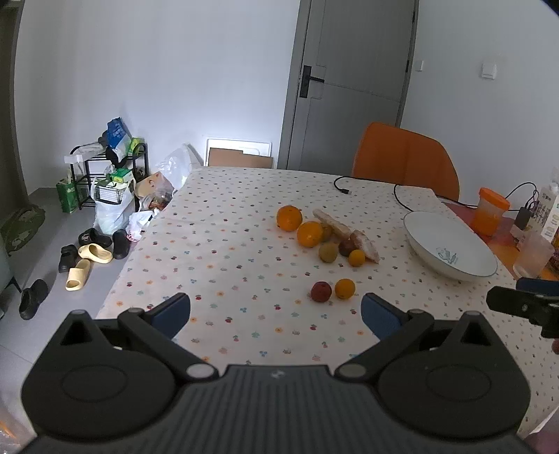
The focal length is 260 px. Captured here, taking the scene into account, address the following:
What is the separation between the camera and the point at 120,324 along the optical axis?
0.259 ft

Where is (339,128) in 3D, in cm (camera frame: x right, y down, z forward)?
(44.1, -76.1, 174.4)

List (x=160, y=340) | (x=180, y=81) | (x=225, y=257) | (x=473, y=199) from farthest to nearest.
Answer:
(x=180, y=81)
(x=473, y=199)
(x=225, y=257)
(x=160, y=340)

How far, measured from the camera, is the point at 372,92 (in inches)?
63.11

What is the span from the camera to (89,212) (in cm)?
169.8

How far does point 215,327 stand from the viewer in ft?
0.821

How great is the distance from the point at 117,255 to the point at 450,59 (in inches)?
93.57

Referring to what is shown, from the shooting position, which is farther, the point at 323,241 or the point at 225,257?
the point at 323,241

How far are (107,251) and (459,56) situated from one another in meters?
2.425

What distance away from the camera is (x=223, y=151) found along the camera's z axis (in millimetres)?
1746

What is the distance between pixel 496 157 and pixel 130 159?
7.266 feet

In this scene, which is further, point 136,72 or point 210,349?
point 136,72

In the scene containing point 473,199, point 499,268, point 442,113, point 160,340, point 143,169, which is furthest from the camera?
point 143,169

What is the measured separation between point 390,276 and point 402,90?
1.850 metres

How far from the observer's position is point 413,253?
41.1cm

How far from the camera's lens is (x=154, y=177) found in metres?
1.723

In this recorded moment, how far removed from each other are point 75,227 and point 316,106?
1.975 meters

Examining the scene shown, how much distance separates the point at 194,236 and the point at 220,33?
1695 mm

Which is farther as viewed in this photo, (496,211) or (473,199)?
(473,199)

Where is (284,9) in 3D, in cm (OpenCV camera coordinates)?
(4.0, -152.1, 128.0)

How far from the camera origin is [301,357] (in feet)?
0.763

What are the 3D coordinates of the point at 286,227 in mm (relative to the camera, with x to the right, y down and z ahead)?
(12, -10, 414)

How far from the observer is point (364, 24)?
1325 millimetres
